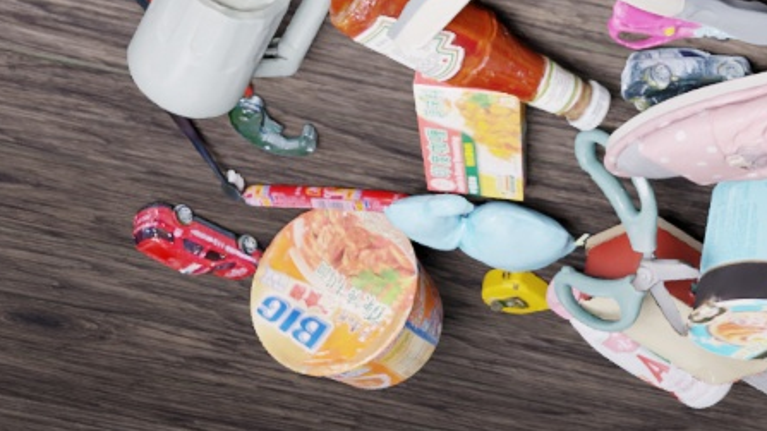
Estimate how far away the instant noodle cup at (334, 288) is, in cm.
135.1
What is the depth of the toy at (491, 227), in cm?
128.1
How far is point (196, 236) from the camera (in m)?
1.379
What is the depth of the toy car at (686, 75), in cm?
106.7
